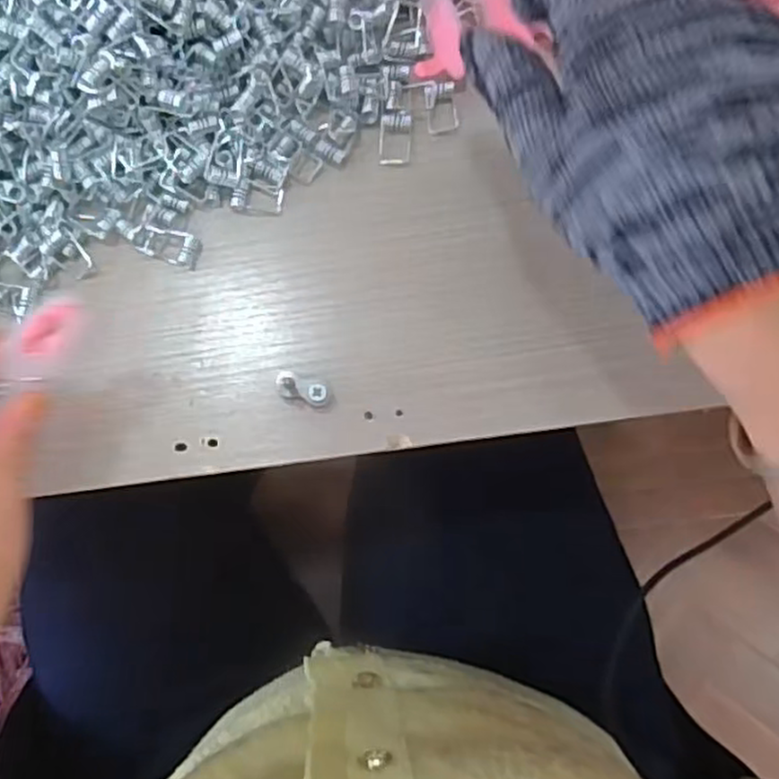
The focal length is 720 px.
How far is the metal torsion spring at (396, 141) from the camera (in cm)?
32.4
